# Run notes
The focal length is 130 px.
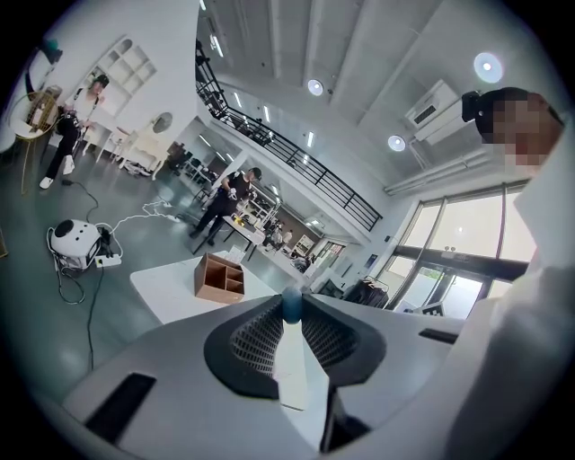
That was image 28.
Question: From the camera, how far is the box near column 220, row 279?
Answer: Approx. 1.7 feet.

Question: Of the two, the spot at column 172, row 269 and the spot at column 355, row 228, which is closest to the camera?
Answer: The spot at column 172, row 269.

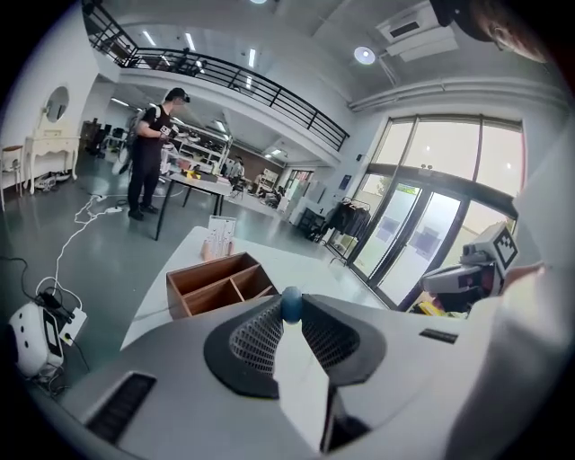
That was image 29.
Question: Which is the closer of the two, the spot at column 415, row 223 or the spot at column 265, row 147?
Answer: The spot at column 415, row 223.

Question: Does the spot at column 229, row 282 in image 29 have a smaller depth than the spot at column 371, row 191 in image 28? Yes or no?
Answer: Yes.

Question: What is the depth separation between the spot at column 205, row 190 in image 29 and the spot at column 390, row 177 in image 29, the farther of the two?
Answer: Approx. 5.2 feet.

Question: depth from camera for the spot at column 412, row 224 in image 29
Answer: Approx. 7.0 feet.

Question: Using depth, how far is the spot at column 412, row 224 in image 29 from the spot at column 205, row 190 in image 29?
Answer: Approx. 11.2 feet.

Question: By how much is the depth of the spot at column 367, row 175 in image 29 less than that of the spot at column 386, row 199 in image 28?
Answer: 3.7 feet.

